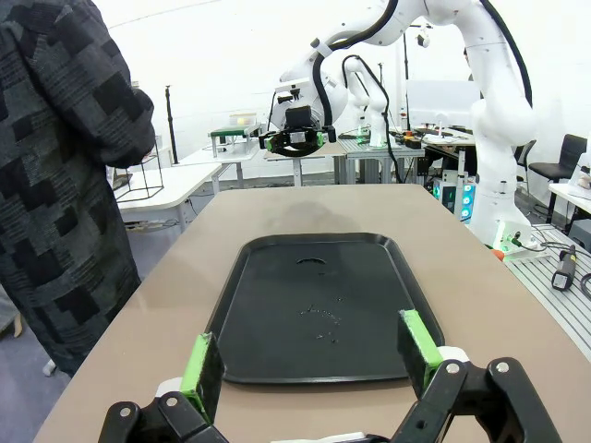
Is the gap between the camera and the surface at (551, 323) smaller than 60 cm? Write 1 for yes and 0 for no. 1
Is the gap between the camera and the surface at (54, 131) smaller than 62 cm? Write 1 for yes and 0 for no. 1
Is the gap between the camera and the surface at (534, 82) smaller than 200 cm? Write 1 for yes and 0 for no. 0
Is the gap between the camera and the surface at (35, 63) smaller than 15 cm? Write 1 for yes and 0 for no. 0
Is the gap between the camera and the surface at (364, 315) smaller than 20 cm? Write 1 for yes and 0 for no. 0
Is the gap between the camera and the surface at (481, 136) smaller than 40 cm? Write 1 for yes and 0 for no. 0
